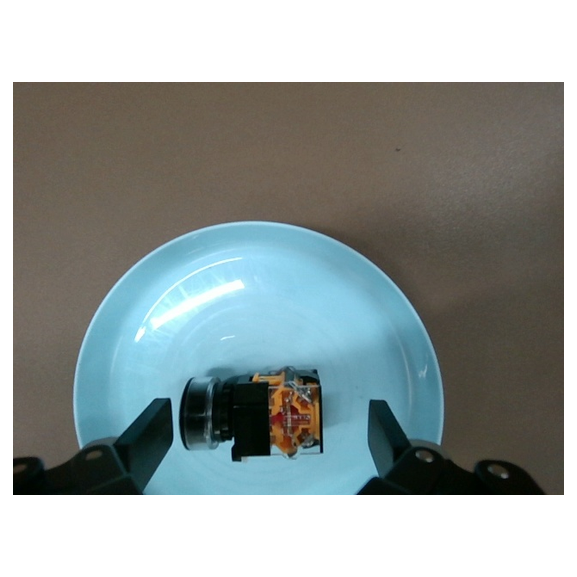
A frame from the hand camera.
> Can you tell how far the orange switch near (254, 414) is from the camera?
153 mm
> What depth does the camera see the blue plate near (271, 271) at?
172 mm
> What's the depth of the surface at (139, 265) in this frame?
165 mm
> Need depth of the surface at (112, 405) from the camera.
178 mm
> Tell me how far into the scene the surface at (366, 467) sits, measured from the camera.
177 mm
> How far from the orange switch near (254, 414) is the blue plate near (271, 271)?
70 mm
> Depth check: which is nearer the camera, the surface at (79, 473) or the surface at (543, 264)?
The surface at (79, 473)
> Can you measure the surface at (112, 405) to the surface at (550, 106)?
280 mm
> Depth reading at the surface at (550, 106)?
173 mm
